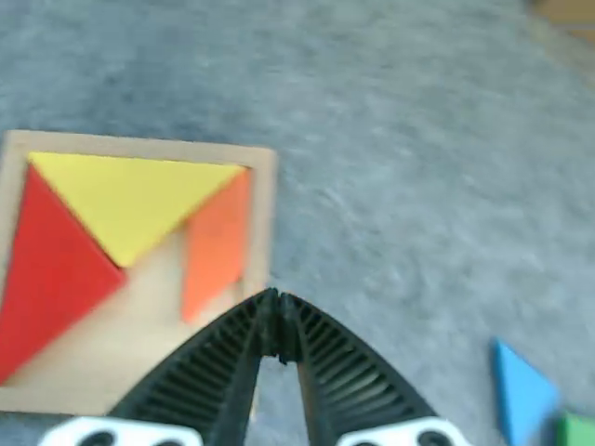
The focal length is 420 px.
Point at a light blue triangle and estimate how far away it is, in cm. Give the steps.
Location: (527, 397)
Edge pixels: (498, 394), (555, 388)
Apparent size = √((555 - 498)² + (394 - 388)²) = 57 px
Real size ≈ 2.5 cm
Distance = focal length · real size / apparent size = 420 · 2.5 / 57 = 18.4 cm
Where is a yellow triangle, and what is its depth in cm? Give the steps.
Location: (128, 202)
Edge pixels: (129, 265), (136, 158)
Apparent size = √((136 - 129)² + (265 - 158)²) = 107 px
Real size ≈ 4.8 cm
Distance = focal length · real size / apparent size = 420 · 4.8 / 107 = 18.8 cm
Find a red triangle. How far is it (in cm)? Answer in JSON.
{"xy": [60, 274], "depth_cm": 17.8}
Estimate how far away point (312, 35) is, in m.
0.213
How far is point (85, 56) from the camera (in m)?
0.204
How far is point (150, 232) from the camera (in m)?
0.182
